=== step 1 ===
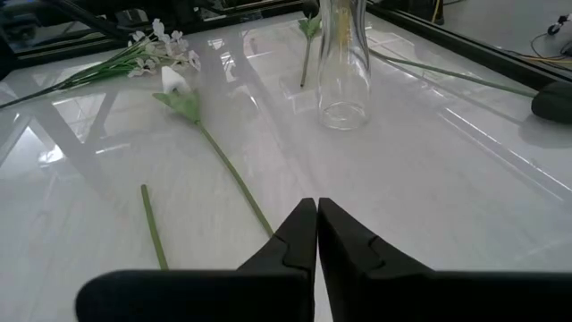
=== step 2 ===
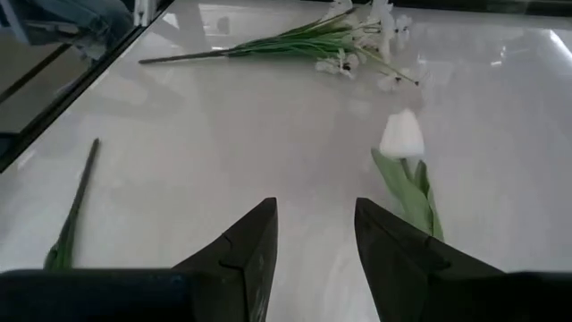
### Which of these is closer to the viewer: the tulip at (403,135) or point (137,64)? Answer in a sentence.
Comparing the tulip at (403,135) with point (137,64), the nearer to the camera is the tulip at (403,135).

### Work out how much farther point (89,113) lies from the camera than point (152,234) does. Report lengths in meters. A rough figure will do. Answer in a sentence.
Taking point (152,234) as the reference, point (89,113) is farther away by 0.08m.

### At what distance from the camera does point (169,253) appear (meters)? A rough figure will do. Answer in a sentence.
Point (169,253) lies at roughly 0.20m from the camera.

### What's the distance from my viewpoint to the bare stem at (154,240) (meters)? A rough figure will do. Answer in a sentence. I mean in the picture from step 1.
The camera depth at the bare stem at (154,240) is 0.22m.

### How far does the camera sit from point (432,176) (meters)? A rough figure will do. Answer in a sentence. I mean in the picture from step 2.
Point (432,176) sits 0.24m from the camera.

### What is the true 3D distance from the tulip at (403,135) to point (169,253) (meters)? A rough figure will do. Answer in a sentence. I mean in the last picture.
Point (169,253) lies at a distance from the tulip at (403,135) of about 0.19m.

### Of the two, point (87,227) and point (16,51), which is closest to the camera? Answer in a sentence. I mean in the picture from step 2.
Weighing point (87,227) against point (16,51) for camera distance, the nearer is point (87,227).

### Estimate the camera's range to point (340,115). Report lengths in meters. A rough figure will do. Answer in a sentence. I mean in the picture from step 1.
The camera depth at point (340,115) is 0.31m.

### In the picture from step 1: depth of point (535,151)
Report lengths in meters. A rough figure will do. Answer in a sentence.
Measured from the camera, point (535,151) is 0.25m away.

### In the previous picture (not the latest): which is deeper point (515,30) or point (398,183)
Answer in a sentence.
Of point (515,30) and point (398,183), the more distant from the viewpoint is point (515,30).

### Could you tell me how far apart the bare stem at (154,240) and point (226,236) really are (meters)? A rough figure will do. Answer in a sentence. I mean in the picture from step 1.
The straight-line distance between the bare stem at (154,240) and point (226,236) is 0.06m.

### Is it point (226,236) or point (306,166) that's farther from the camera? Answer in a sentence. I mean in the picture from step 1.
For point (226,236) versus point (306,166), the deeper object is point (306,166).

